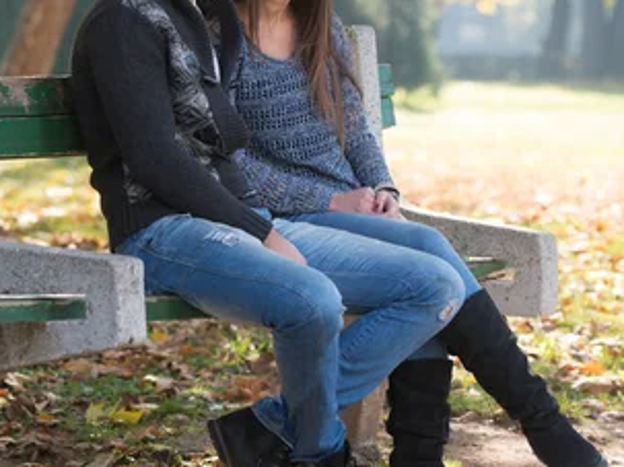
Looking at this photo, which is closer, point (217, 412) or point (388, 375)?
point (388, 375)

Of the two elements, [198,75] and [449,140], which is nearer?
[198,75]

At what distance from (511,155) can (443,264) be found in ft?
88.8

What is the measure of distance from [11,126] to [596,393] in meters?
4.08

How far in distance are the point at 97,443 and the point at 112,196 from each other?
6.31ft

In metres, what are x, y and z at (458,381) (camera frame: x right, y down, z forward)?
(0.54, 0.55, 11.52)

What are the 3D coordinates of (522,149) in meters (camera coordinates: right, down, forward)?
(2.46, -0.99, 36.46)

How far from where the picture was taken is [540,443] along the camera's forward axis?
7.57 m

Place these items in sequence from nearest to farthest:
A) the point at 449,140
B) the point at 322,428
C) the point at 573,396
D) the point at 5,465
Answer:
the point at 322,428, the point at 5,465, the point at 573,396, the point at 449,140

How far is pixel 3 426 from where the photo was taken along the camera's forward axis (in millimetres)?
9572

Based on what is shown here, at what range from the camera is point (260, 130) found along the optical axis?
8.25m

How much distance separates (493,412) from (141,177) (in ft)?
11.7

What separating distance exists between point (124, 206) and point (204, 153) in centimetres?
31

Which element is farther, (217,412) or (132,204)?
(217,412)

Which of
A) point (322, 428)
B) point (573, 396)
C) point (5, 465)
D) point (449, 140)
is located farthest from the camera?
point (449, 140)

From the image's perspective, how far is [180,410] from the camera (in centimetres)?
1011

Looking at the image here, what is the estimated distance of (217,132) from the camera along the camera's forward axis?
305 inches

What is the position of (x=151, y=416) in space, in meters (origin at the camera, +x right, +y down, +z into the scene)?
(-0.52, 0.59, 10.00)

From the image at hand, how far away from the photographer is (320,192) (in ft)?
27.2

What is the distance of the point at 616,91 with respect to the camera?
76726mm

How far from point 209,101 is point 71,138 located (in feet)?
1.86

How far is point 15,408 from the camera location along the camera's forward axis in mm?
9898

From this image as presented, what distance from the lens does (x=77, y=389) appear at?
10.5 metres
